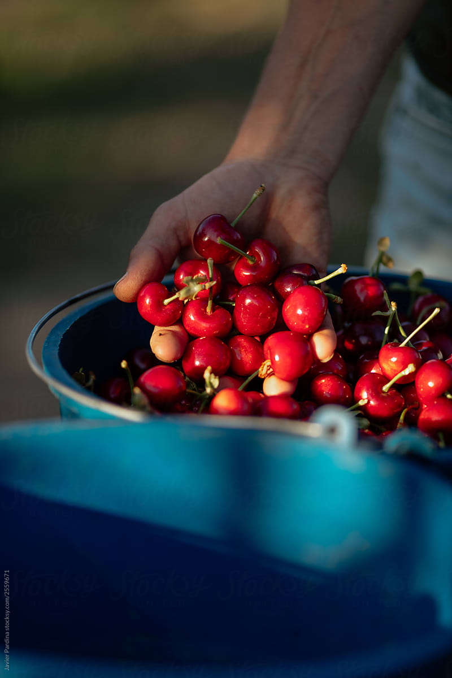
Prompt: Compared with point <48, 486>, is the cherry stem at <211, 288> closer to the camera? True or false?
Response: false

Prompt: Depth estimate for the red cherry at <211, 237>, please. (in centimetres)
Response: 46 cm

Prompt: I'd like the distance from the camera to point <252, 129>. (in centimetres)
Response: 53 cm

